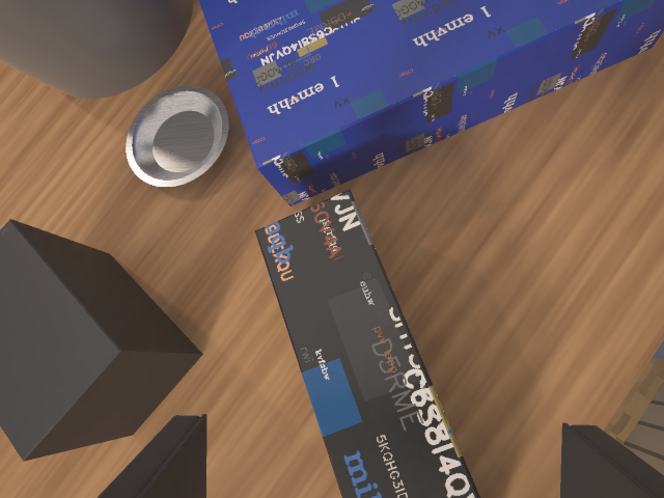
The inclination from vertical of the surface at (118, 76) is 11 deg.
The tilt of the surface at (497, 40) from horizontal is 0 deg.
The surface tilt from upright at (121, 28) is 7 deg.
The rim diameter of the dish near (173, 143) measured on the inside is 4.9 centimeters.
